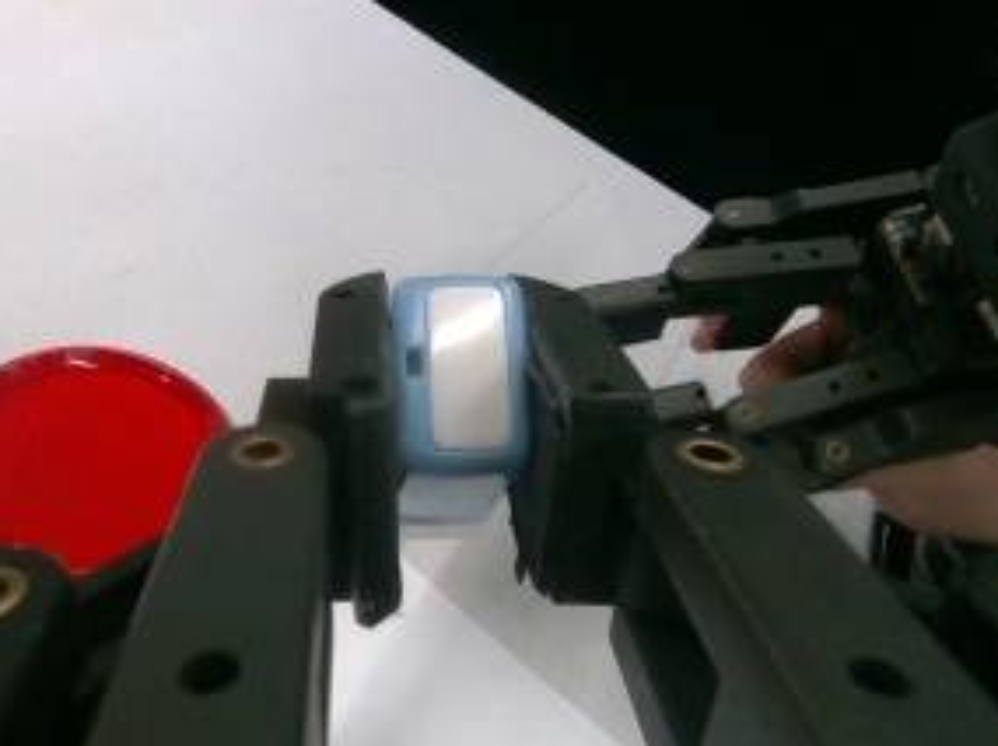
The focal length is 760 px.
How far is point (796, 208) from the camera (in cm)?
20.3
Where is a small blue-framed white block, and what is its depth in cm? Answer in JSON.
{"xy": [456, 313], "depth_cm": 10.0}
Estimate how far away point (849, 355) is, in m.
0.219
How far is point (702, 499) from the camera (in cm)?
7.1
